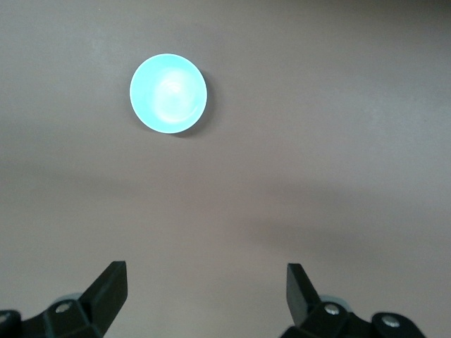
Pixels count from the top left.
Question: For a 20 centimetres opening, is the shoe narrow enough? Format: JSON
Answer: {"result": null}

